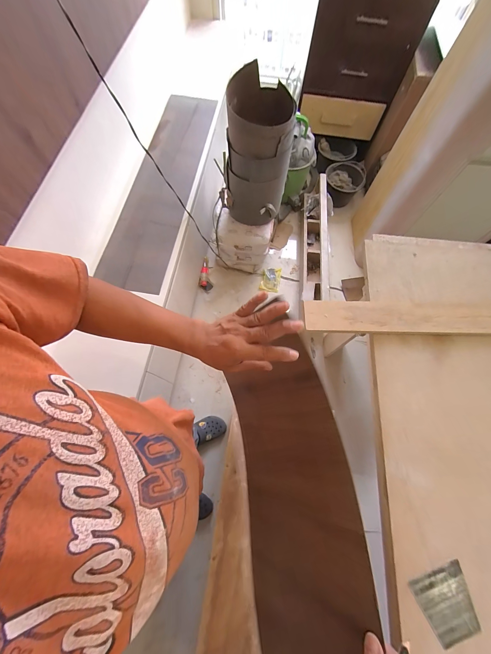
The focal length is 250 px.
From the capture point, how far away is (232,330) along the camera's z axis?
1.139ft

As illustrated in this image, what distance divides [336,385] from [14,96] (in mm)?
1581

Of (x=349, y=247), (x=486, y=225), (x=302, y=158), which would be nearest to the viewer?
(x=486, y=225)

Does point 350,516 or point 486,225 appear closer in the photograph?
point 350,516

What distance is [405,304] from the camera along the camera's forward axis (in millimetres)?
611

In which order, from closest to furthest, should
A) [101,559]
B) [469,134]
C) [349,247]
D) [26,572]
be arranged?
[26,572] < [101,559] < [469,134] < [349,247]

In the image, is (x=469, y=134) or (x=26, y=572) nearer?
(x=26, y=572)

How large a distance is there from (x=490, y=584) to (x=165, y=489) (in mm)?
631

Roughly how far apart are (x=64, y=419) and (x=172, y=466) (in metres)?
0.15

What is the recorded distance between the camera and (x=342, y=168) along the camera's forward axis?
1662 millimetres

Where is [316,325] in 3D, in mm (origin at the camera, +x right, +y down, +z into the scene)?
(168, -3, 577)

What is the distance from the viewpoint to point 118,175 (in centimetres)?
98.2

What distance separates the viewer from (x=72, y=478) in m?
0.20

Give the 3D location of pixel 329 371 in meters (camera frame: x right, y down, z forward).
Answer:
(0.465, 0.249, 1.359)

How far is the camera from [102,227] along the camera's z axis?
1.08 metres

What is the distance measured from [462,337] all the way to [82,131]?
1329mm

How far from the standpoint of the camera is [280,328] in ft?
1.05

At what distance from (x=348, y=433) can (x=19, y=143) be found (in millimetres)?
1616

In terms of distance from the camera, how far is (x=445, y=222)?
1152 mm

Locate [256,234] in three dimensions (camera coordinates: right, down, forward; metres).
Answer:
(0.058, -0.486, 1.286)

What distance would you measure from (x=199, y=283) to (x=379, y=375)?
1.14 metres

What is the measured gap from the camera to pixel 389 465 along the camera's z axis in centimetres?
50.6

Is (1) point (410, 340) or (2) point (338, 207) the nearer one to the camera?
(1) point (410, 340)
